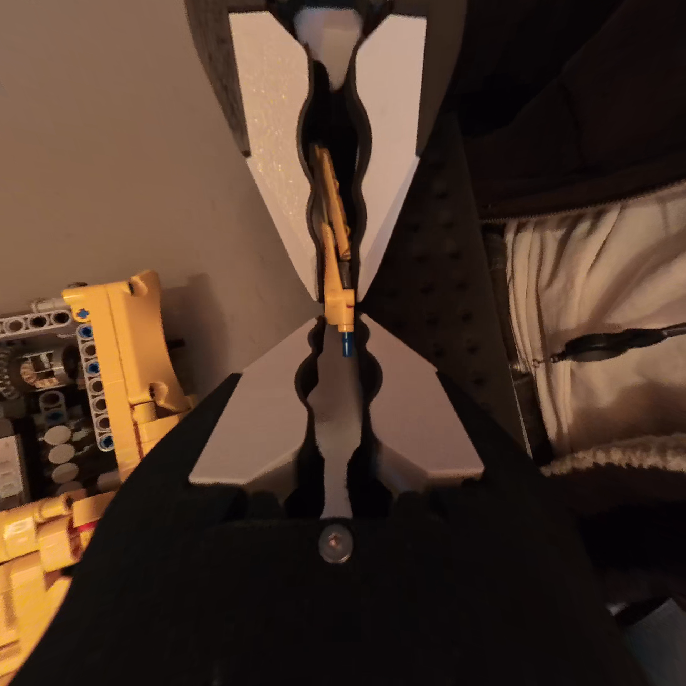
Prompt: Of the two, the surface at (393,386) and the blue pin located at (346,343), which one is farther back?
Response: The blue pin located at (346,343).

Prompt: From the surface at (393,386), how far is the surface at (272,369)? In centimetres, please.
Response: Around 4.0 cm.

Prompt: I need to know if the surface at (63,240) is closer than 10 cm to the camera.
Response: No.

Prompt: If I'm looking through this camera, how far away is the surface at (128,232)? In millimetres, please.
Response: Around 172 mm.

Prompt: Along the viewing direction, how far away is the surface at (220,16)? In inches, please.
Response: Around 3.7 in.

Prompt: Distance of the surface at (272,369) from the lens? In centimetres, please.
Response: Around 9.6 cm.

